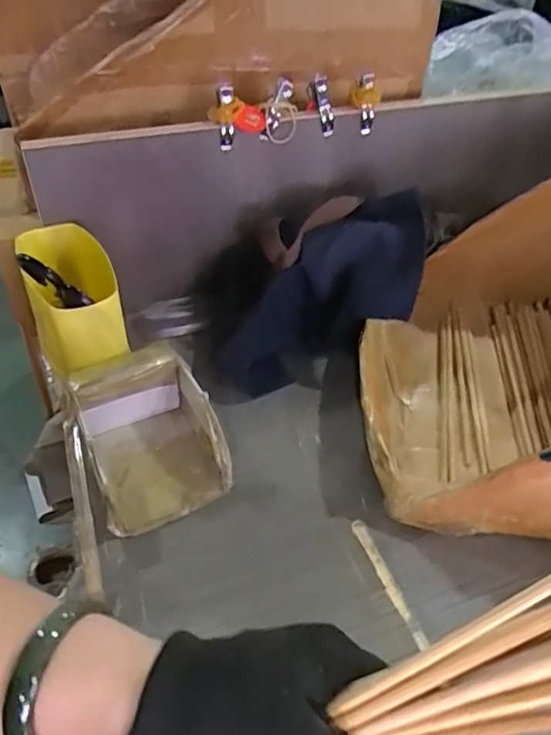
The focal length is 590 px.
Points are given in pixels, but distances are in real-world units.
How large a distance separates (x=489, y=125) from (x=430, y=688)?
0.656 meters

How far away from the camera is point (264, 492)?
1.603 ft

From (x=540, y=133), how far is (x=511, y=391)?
36.4 cm

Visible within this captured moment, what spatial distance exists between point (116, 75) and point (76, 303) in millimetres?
261

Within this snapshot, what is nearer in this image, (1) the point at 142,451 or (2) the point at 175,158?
(1) the point at 142,451

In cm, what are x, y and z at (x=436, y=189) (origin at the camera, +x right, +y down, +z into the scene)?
(19.1, -21.1, 69.7)

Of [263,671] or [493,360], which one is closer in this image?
[263,671]

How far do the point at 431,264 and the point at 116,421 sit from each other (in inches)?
14.97

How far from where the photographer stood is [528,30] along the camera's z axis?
992 millimetres

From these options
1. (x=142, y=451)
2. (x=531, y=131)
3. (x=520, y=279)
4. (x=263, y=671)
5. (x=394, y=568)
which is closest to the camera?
(x=263, y=671)

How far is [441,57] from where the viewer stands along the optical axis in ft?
3.154

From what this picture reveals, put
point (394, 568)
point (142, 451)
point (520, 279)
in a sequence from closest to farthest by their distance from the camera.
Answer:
1. point (394, 568)
2. point (142, 451)
3. point (520, 279)

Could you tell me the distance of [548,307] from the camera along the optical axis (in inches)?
26.39

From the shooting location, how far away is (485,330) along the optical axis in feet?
2.069

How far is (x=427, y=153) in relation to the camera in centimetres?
68.2

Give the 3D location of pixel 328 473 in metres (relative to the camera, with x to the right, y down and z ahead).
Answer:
(0.045, 0.091, 0.504)

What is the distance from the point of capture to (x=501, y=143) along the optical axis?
27.98 inches

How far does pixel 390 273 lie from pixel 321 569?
28.0 centimetres

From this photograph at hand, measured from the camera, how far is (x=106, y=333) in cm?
50.2

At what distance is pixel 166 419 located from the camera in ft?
1.786

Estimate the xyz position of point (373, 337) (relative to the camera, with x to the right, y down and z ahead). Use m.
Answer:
(0.100, -0.030, 0.595)

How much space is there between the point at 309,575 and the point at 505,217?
1.339 feet
